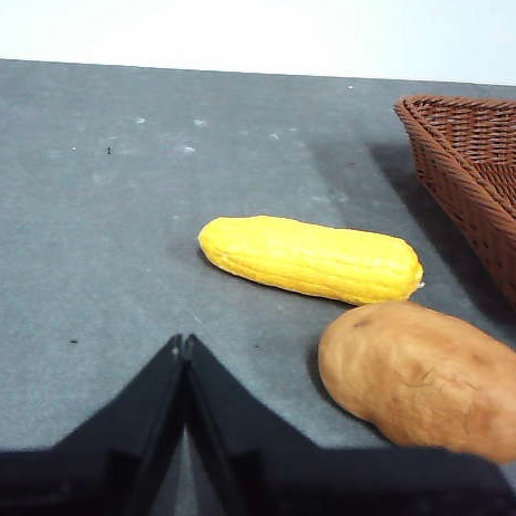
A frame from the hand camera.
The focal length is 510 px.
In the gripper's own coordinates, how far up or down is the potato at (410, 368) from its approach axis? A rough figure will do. 2 in down
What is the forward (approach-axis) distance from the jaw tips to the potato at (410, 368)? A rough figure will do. 3 in
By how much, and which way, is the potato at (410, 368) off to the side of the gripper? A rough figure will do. 4 in to the right
